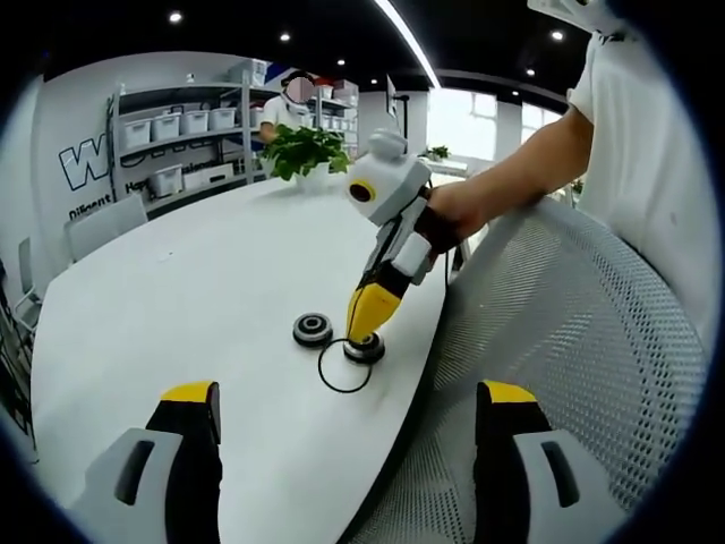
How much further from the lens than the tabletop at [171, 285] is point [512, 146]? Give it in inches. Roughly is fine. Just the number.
140
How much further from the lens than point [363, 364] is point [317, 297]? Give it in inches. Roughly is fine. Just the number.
4
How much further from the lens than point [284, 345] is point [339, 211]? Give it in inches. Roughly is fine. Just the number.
17
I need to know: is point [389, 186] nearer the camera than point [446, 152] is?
Yes
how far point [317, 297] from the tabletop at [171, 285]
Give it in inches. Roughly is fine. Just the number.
11
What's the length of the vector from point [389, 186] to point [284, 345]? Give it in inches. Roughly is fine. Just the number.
8
